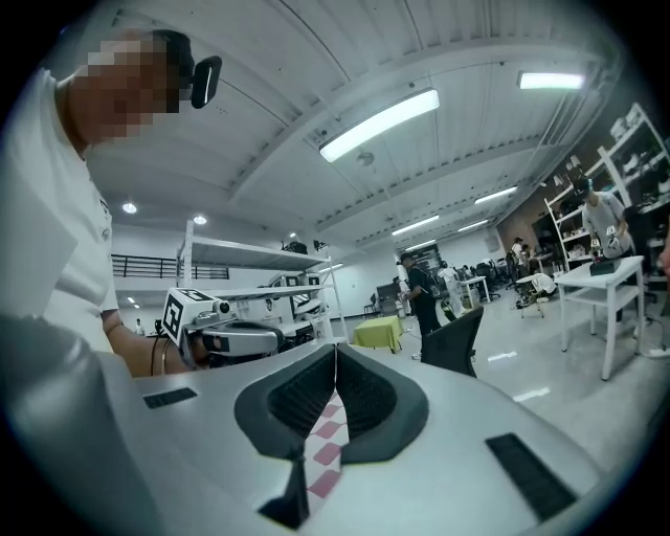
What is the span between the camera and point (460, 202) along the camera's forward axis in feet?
11.47

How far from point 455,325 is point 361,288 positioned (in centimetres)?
428.6

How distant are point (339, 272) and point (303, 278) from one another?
3003 millimetres

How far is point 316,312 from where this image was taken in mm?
2032

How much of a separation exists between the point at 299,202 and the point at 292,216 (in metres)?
0.41

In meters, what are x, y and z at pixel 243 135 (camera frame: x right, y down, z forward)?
(-0.940, -1.337, 1.187)

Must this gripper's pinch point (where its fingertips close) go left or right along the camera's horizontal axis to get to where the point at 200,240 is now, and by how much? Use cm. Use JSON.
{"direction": "left", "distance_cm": 107.3}

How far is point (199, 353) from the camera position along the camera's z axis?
0.525ft

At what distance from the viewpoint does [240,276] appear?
6.04 m

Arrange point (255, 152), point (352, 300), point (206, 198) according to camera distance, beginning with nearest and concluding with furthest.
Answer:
point (255, 152)
point (206, 198)
point (352, 300)

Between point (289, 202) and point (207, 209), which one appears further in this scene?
point (289, 202)

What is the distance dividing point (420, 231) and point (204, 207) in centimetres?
508.3

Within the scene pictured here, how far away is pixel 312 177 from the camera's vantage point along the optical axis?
208.0 centimetres

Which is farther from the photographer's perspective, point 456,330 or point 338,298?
point 338,298

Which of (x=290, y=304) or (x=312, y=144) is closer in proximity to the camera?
(x=312, y=144)

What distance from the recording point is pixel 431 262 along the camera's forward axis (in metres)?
4.51

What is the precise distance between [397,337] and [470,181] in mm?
3646

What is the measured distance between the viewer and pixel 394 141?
1.66 meters

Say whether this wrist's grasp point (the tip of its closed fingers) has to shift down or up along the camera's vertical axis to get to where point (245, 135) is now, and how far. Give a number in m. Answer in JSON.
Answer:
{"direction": "up", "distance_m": 1.391}

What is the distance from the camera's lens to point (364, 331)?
2.46m

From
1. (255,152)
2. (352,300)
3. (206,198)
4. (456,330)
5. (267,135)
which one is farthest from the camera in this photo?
(352,300)

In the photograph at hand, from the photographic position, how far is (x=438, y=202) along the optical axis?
11.099ft

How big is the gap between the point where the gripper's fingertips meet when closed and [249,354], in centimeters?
12.8

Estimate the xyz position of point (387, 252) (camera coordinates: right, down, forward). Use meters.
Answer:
(1.544, -0.428, 4.566)

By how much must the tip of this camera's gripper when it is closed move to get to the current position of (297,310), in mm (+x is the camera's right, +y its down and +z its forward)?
(-485, 504, 1857)

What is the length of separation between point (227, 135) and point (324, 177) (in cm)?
135.5

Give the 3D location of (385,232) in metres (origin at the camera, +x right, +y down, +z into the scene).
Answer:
(1.427, -0.985, 4.366)
